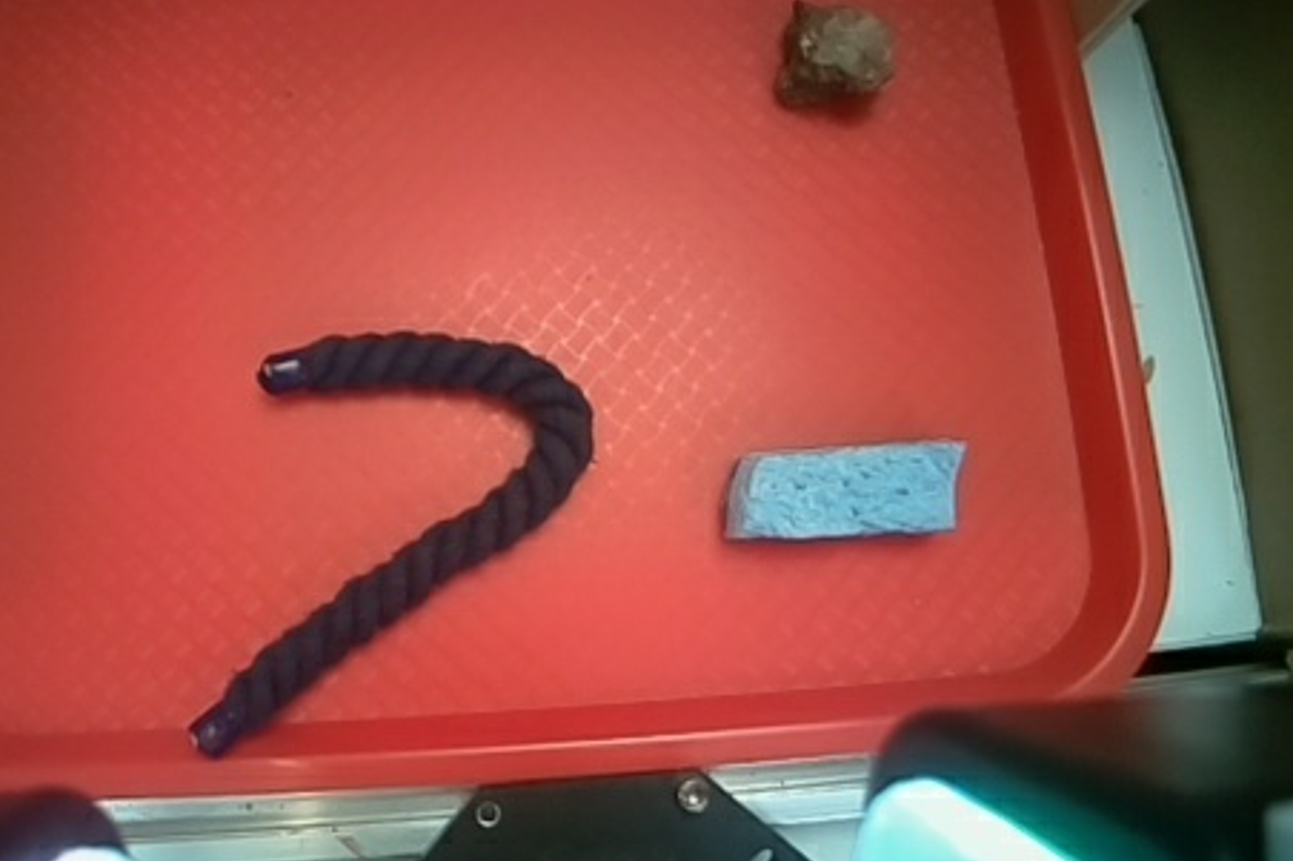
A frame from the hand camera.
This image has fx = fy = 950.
Q: How far does the blue sponge located at (848,496) sit from the red tray located at (482,27)? Give it in cm.
A: 19.6cm
Q: What's the distance to the red tray from the camera position? Give it in cm.
A: 31.6cm
Q: From the image, estimate how long the blue sponge really is. Give it in cm.
A: 7.1cm
Q: gripper aperture needed for the blue sponge? Give it in cm.
A: 2.8cm
